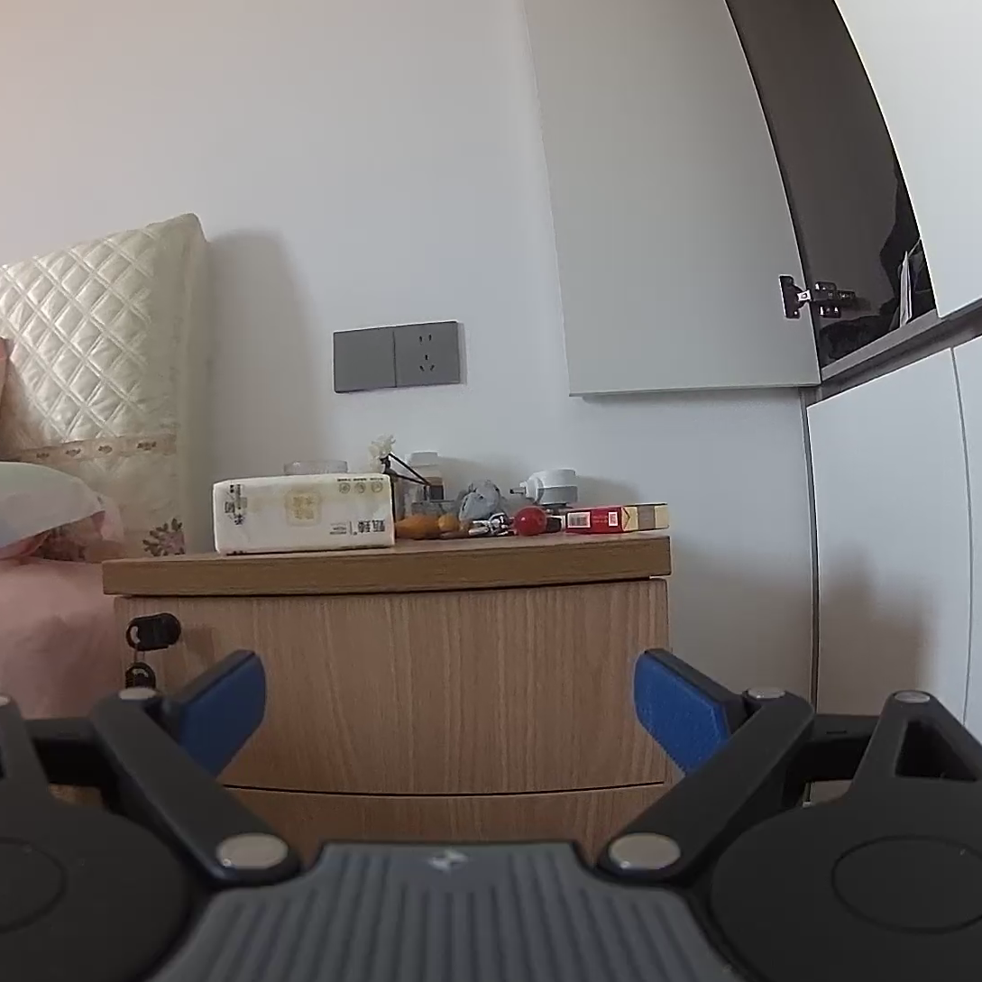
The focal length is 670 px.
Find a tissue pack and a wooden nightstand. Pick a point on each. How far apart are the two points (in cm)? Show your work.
Tissue pack: at (305, 513), depth ~ 47.4 cm
Wooden nightstand: at (439, 662), depth ~ 41.6 cm
Difference in the image plane ~ 13.4 cm
Depth difference = 47.4 - 41.6 = 5.8 cm
Distance = sqrt(difference in the image plane**2 + depth difference**2) = sqrt(13.4**2 + 5.8**2) = 14.6 cm
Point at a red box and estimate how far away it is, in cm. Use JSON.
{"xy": [597, 518], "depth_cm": 54.8}
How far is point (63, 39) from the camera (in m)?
0.945
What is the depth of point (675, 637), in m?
0.818
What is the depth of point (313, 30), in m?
0.890
